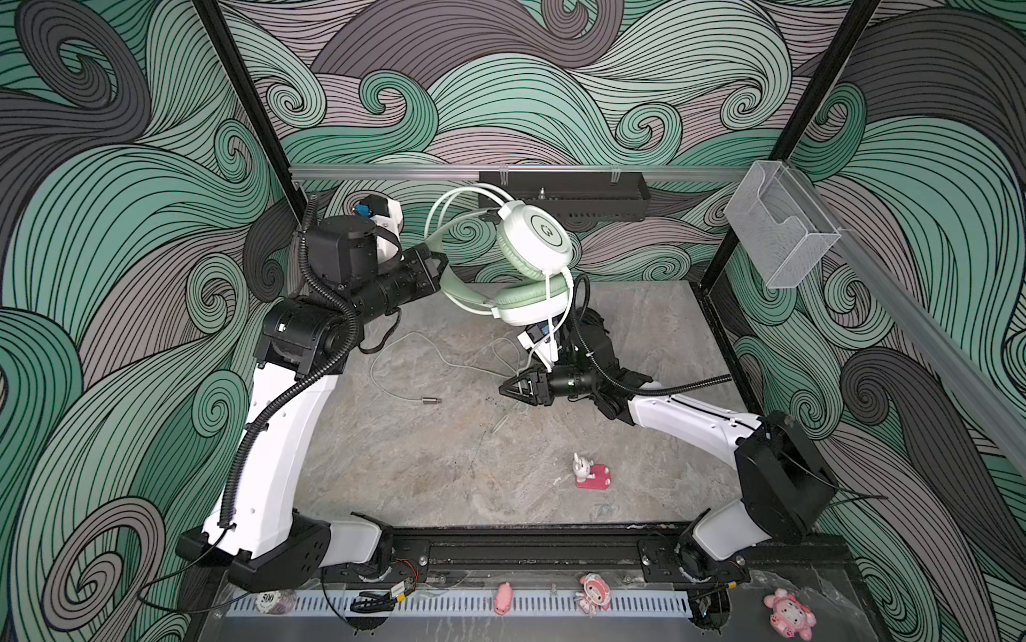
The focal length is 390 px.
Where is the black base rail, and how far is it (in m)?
(454, 550), 0.775 m
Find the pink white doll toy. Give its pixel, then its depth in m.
(593, 596), 0.685 m
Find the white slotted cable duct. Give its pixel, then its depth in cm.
(309, 603), 70.7 cm
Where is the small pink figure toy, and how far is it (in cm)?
(503, 596), 69.8 cm
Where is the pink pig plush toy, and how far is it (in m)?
(786, 606), 0.672 m
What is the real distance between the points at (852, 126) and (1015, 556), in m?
0.742
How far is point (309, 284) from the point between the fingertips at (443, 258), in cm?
22.9
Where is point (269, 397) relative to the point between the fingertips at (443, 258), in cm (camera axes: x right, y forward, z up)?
-13.1, -23.4, -17.0
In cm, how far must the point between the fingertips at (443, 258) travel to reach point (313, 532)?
39.2
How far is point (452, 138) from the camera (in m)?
0.943
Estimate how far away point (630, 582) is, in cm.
72.7
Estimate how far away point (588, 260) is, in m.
1.230
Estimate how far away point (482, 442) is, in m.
0.911
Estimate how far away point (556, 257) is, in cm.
47.2
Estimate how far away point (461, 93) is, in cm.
86.3
